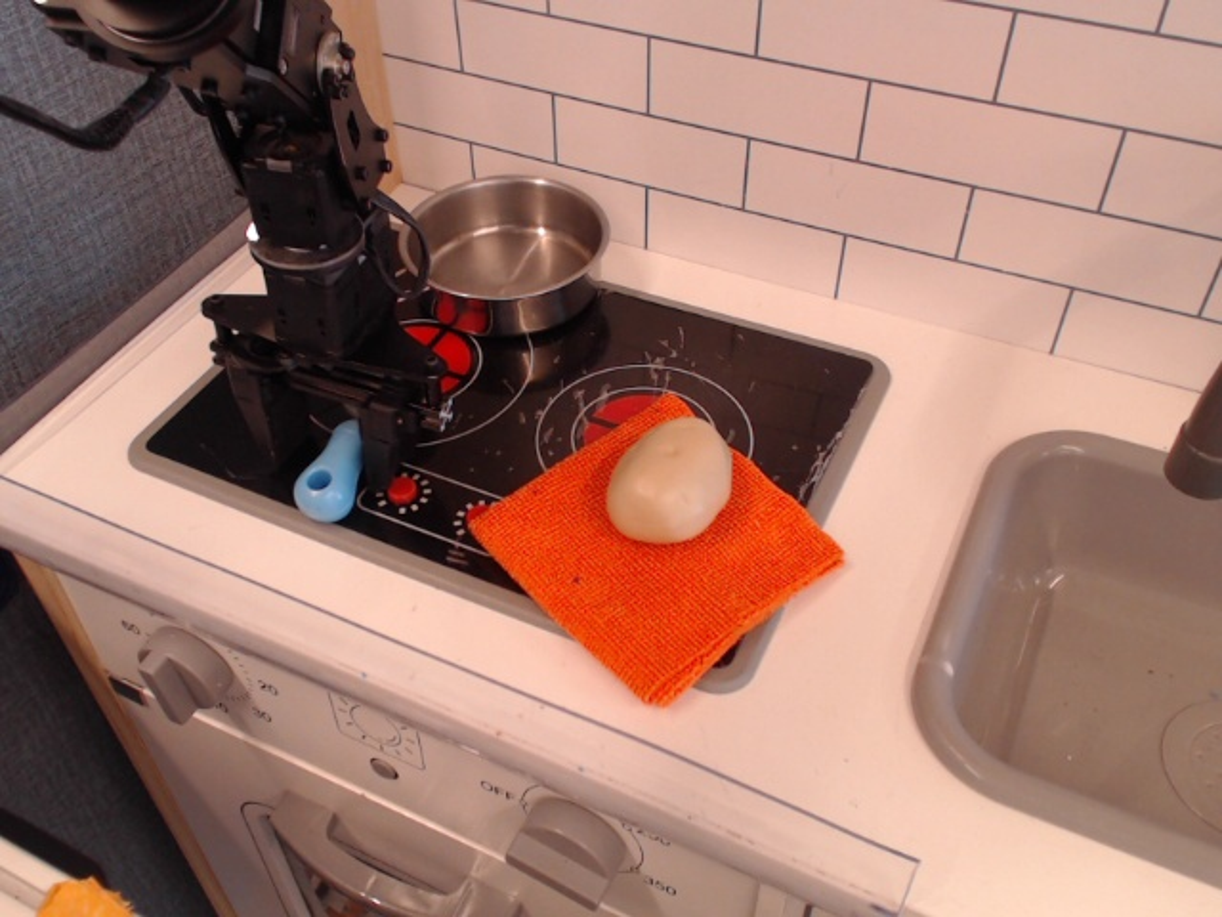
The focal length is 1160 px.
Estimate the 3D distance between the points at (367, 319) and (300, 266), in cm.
4.7
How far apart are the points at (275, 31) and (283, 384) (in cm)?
16.3
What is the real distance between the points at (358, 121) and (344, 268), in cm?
5.3
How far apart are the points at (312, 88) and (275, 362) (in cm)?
13.6
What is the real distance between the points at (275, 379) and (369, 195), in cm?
9.5
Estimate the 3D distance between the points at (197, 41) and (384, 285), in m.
0.16
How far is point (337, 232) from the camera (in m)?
0.40
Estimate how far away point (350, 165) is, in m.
0.38
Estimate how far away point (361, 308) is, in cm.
42.8
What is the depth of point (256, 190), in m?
0.38
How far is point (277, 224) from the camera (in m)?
0.39
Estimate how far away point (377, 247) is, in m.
0.43
